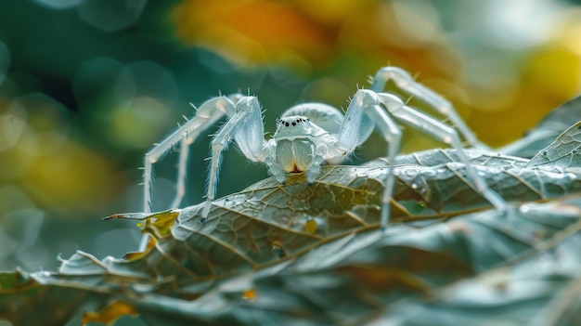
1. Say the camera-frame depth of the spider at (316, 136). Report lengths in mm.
About 71 millimetres
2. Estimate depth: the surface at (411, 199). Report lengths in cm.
About 5.5 centimetres
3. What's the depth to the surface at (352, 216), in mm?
About 54 millimetres
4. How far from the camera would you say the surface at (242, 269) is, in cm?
About 5.2 centimetres
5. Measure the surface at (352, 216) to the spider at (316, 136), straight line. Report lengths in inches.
About 0.7 inches
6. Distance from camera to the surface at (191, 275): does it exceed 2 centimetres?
Yes
